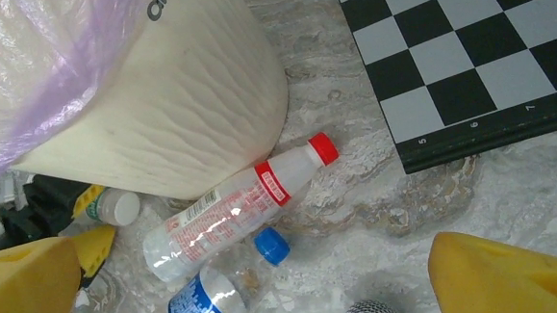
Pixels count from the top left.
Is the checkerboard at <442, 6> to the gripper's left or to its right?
Right.
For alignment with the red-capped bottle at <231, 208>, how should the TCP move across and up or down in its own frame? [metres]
0.018 m to the left / 0.156 m down.
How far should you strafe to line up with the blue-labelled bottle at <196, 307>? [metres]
0.045 m to the left.
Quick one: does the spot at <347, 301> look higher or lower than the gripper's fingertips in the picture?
Lower.
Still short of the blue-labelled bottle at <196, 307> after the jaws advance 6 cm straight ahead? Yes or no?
Yes.
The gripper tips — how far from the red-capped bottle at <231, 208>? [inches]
10.1 in.
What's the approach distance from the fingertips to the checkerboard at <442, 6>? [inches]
10.8 in.
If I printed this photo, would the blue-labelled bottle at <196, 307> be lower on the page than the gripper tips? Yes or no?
Yes.
